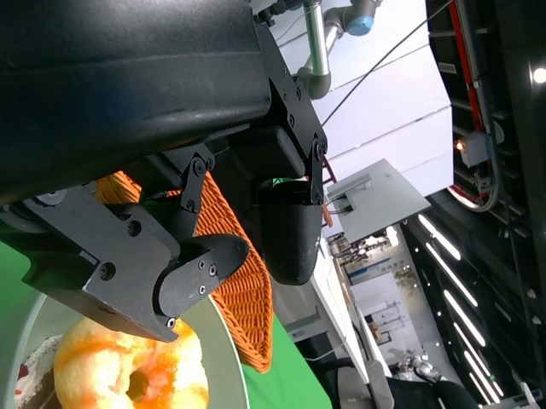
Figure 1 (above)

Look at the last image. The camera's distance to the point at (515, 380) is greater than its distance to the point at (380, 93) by 3.01 metres.
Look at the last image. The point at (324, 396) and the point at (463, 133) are 4.23 metres apart.
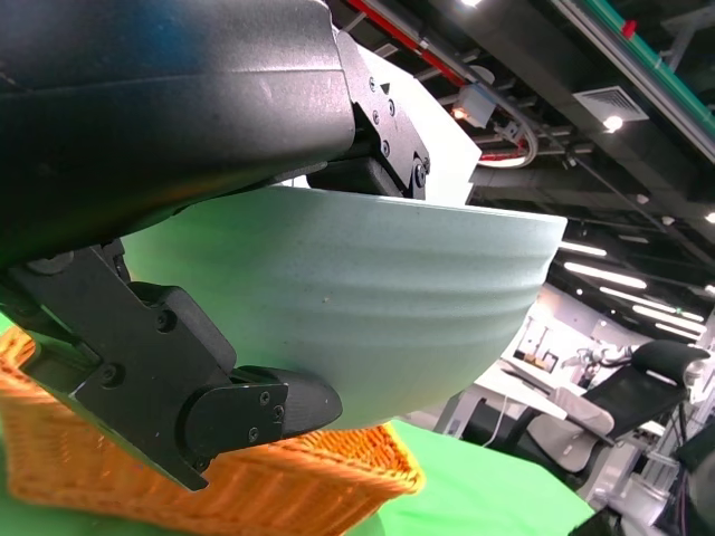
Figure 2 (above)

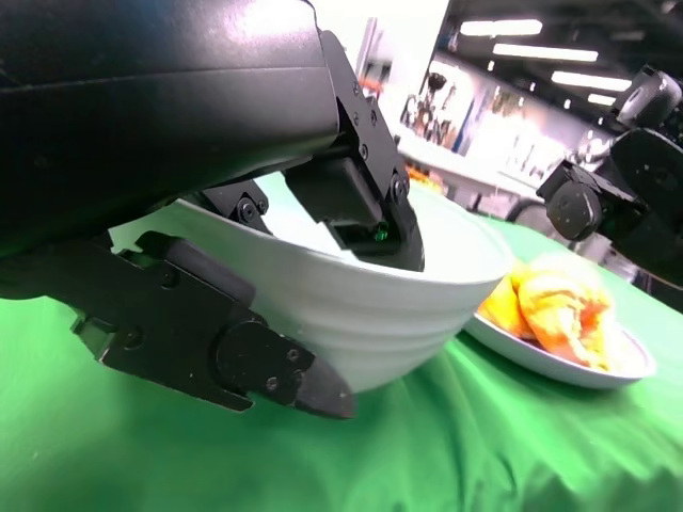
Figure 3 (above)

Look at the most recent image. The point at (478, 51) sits 5.04 metres from the camera.
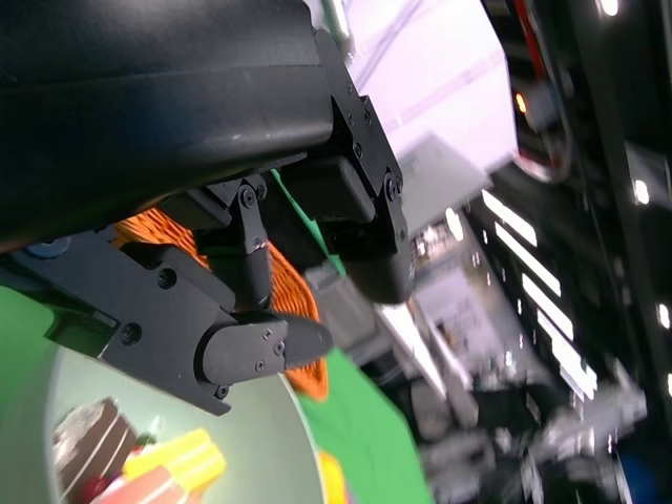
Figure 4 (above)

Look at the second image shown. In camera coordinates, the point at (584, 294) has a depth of 5.57 metres.
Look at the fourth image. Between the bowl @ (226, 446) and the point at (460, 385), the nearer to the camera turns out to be the bowl @ (226, 446).
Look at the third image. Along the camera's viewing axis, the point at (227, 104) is 0.08 metres out.
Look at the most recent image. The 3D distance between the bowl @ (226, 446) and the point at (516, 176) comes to 5.66 metres.
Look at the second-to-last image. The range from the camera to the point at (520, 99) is 4.90 metres.
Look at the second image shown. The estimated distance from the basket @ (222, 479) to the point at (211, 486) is 0.01 metres.
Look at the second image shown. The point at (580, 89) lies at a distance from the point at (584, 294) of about 2.90 metres.
